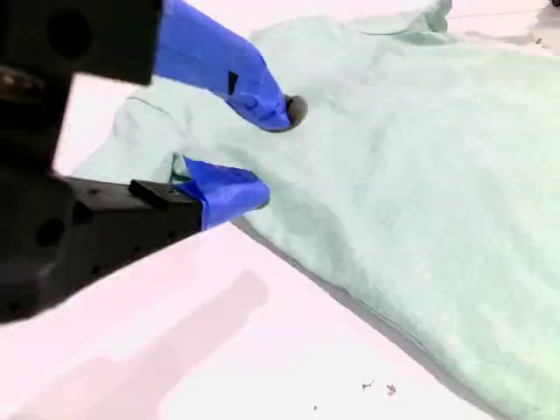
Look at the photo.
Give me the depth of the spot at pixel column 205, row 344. about 8.8 centimeters
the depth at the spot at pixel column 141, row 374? about 8.3 centimeters
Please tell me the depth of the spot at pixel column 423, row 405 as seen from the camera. about 7.9 centimeters
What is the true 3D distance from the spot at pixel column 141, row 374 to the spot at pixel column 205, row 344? about 1.6 centimeters
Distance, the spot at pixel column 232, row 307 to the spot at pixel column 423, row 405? about 5.2 centimeters
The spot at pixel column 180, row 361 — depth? about 8.5 centimeters
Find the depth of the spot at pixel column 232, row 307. about 9.5 centimeters
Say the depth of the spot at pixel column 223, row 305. about 9.5 centimeters
